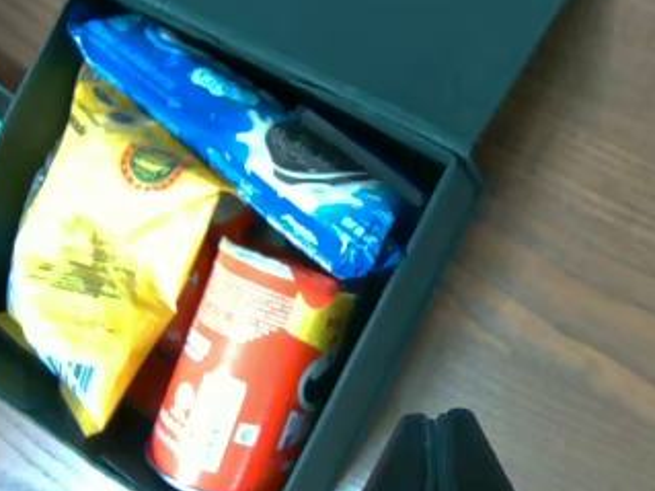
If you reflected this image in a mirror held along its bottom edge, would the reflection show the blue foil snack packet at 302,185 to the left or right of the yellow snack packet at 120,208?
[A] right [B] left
[A]
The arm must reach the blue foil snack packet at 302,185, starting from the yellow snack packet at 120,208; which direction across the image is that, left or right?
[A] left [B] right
[B]
